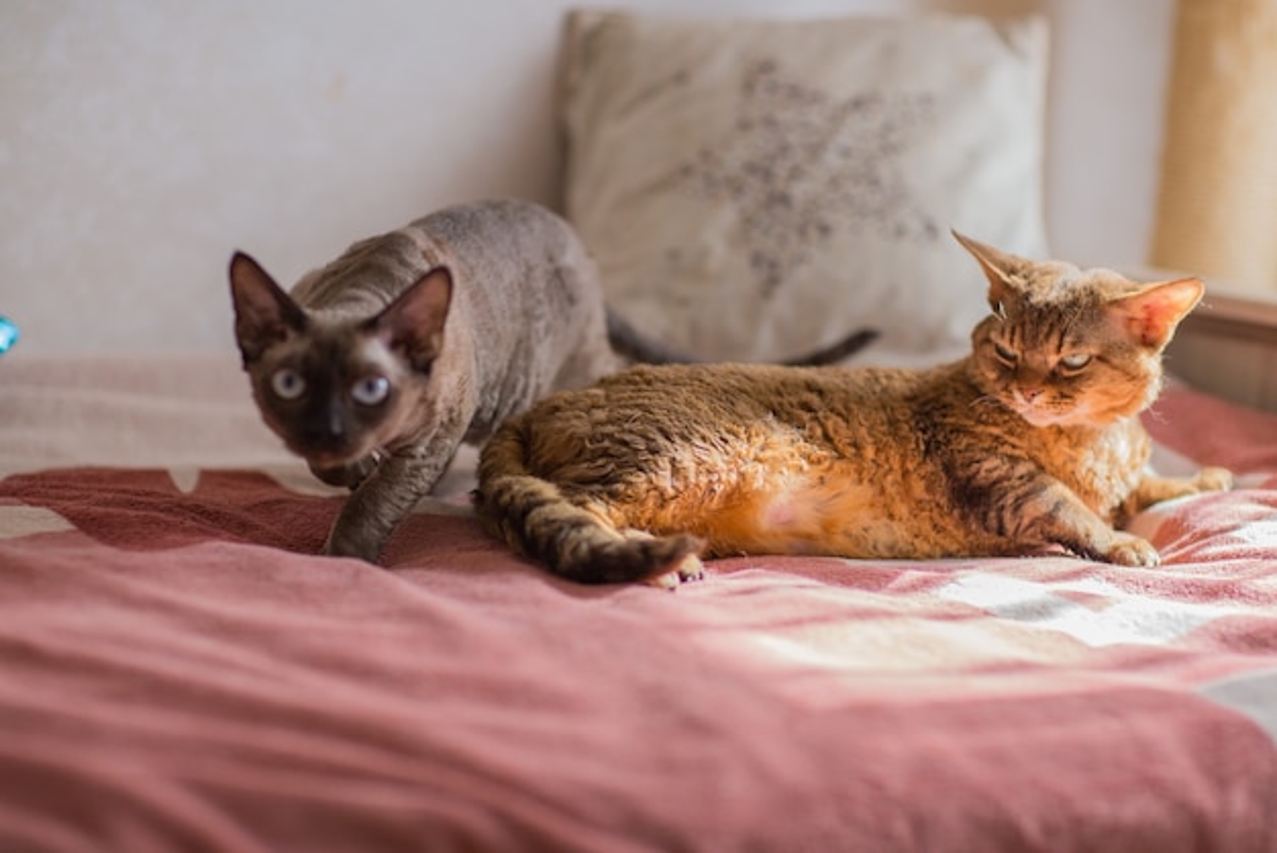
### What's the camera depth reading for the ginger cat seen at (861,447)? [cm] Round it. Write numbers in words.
one hundred thirty-one centimetres

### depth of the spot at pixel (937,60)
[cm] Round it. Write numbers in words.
one hundred seventy-three centimetres

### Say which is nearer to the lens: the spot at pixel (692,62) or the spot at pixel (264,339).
the spot at pixel (264,339)

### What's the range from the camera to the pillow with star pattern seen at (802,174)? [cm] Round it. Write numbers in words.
one hundred sixty-nine centimetres

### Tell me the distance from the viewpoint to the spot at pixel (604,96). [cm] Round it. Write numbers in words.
one hundred seventy-five centimetres

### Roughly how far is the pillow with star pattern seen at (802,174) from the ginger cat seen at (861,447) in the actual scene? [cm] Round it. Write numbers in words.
forty-four centimetres

